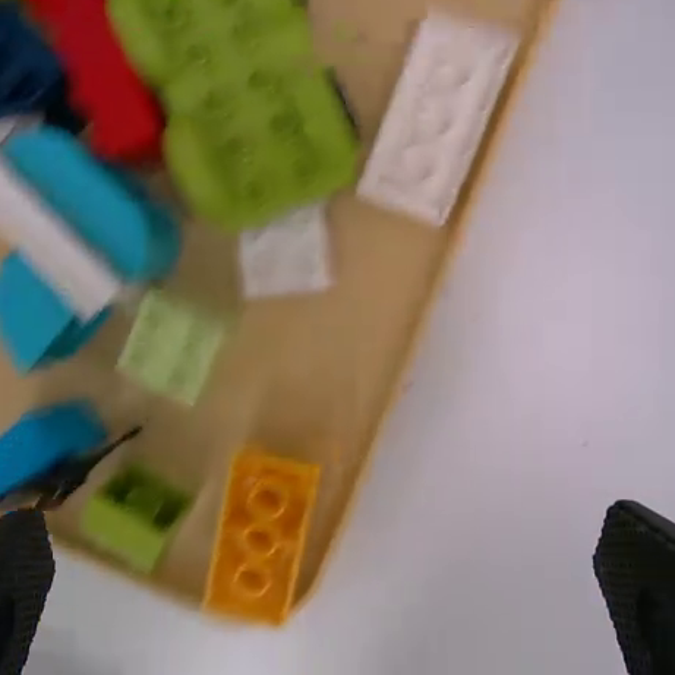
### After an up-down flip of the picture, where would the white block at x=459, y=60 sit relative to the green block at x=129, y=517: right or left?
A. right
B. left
A. right

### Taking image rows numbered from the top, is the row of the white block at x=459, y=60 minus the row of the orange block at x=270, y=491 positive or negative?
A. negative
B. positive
A. negative

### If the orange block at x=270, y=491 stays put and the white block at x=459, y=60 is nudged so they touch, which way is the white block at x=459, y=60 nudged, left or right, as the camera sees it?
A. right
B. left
B. left

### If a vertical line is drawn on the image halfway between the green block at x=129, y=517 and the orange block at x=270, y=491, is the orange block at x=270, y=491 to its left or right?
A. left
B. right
B. right

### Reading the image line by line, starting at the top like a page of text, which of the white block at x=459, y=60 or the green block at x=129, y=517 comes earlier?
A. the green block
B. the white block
B. the white block

